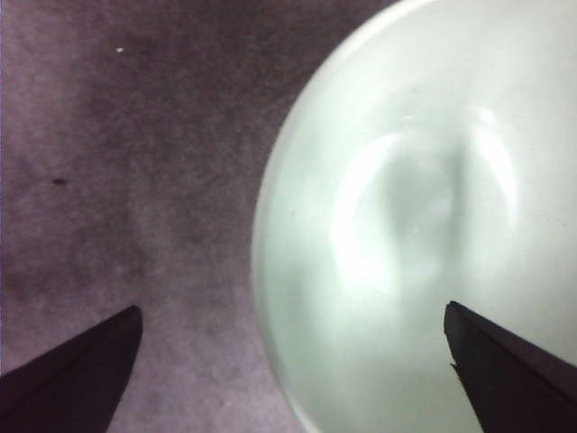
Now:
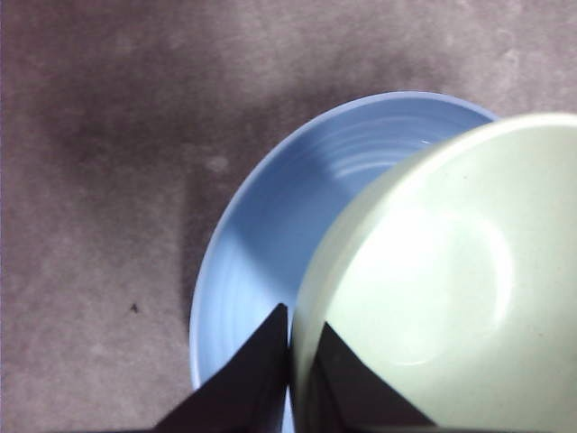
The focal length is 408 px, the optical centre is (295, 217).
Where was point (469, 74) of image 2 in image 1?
out of view
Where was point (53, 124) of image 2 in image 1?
out of view
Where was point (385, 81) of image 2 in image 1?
out of view
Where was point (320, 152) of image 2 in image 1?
out of view
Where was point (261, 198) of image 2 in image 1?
out of view
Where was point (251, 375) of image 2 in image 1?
on the gripper
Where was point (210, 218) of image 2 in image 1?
out of view
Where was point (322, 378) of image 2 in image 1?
on the gripper
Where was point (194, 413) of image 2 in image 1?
on the gripper
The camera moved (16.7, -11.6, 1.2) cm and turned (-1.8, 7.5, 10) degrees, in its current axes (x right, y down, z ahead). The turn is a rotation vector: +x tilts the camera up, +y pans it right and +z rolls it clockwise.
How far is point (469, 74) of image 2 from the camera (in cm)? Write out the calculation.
Match in image 1: out of view, so can't triangulate
Estimated depth ≈ 21.4 cm
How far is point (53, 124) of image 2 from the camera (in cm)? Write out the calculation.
Match in image 1: out of view, so can't triangulate
Estimated depth ≈ 15.8 cm
